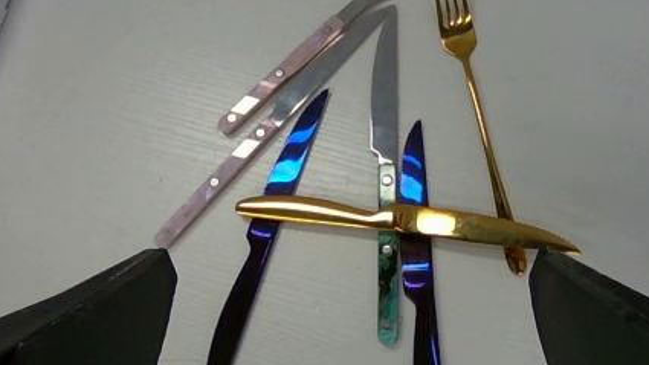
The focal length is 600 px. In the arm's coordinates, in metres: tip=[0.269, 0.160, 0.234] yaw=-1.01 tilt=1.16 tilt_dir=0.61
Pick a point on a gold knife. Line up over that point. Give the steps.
Gold knife: at (406, 222)
Going straight down, the gripper lands at: (403, 323)
Gap right in the picture ~ 0.004 m
Gap up in the picture ~ 0.061 m
Picture right, in the arm's axes = (cos(yaw), sin(yaw)) = (cos(-1.01), sin(-1.01)) = (0.532, -0.847)
Picture up, in the arm's axes = (-sin(yaw), cos(yaw)) = (0.847, 0.532)
Move = gap right * picture right + gap up * picture up = 0.004 * (0.532, -0.847) + 0.061 * (0.847, 0.532) = (0.054, 0.029) m
Target = tip + move = (0.269, 0.160) + (0.054, 0.029) = (0.323, 0.189) m
Length of the move = sqrt(0.054**2 + 0.029**2) = 0.061 m
Lined up before the move (within 0.02 m)? 0.061 >= 0.02, so no
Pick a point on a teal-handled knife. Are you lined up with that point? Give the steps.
Teal-handled knife: at (387, 258)
Going straight down, the gripper lands at: (403, 323)
Gap right in the picture ~ -0.009 m
Gap up in the picture ~ 0.039 m
Picture right, in the arm's axes = (cos(yaw), sin(yaw)) = (cos(-1.01), sin(-1.01)) = (0.532, -0.847)
Picture up, in the arm's axes = (-sin(yaw), cos(yaw)) = (0.847, 0.532)
Move = gap right * picture right + gap up * picture up = -0.009 * (0.532, -0.847) + 0.039 * (0.847, 0.532) = (0.028, 0.028) m
Target = tip + move = (0.269, 0.160) + (0.028, 0.028) = (0.297, 0.188) m
Length of the move = sqrt(0.028**2 + 0.028**2) = 0.040 m
Lined up (within 0.02 m)? 0.040 >= 0.02, so no
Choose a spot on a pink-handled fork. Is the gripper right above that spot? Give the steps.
Pink-handled fork: at (322, 45)
Going straight down, the gripper lands at: (403, 323)
Gap right in the picture ~ -0.050 m
Gap up in the picture ~ 0.192 m
Picture right, in the arm's axes = (cos(yaw), sin(yaw)) = (cos(-1.01), sin(-1.01)) = (0.532, -0.847)
Picture up, in the arm's axes = (-sin(yaw), cos(yaw)) = (0.847, 0.532)
Move = gap right * picture right + gap up * picture up = -0.050 * (0.532, -0.847) + 0.192 * (0.847, 0.532) = (0.136, 0.144) m
Target = tip + move = (0.269, 0.160) + (0.136, 0.144) = (0.405, 0.304) m
Length of the move = sqrt(0.136**2 + 0.144**2) = 0.198 m
Lined up (within 0.02 m)? 0.198 >= 0.02, so no
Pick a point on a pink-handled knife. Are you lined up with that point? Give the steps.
Pink-handled knife: at (254, 148)
Going straight down, the gripper lands at: (403, 323)
Gap right in the picture ~ -0.099 m
Gap up in the picture ~ 0.117 m
Picture right, in the arm's axes = (cos(yaw), sin(yaw)) = (cos(-1.01), sin(-1.01)) = (0.532, -0.847)
Picture up, in the arm's axes = (-sin(yaw), cos(yaw)) = (0.847, 0.532)
Move = gap right * picture right + gap up * picture up = -0.099 * (0.532, -0.847) + 0.117 * (0.847, 0.532) = (0.046, 0.146) m
Target = tip + move = (0.269, 0.160) + (0.046, 0.146) = (0.315, 0.306) m
Length of the move = sqrt(0.046**2 + 0.146**2) = 0.153 m
Lined up (within 0.02 m)? 0.153 >= 0.02, so no
